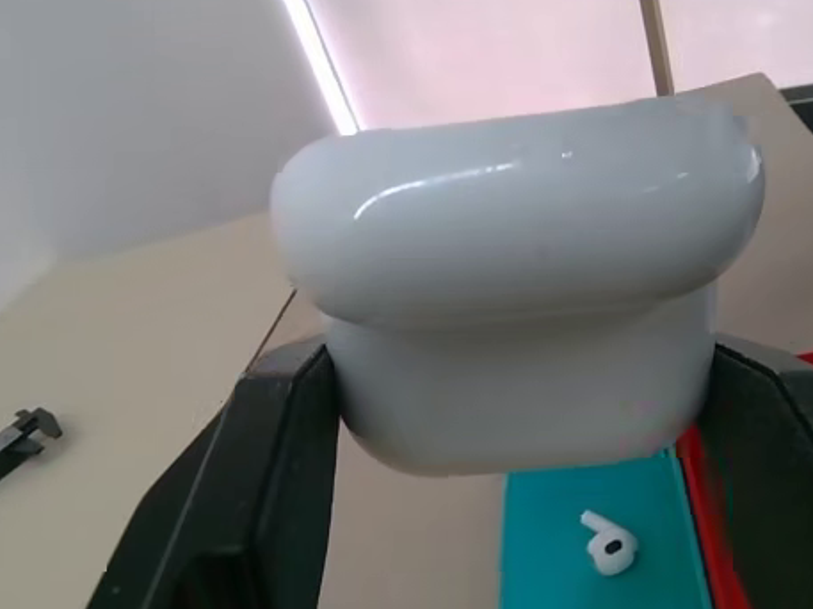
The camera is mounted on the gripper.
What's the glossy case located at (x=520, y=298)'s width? 4.3 cm.
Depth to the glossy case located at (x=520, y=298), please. 7.1 cm.
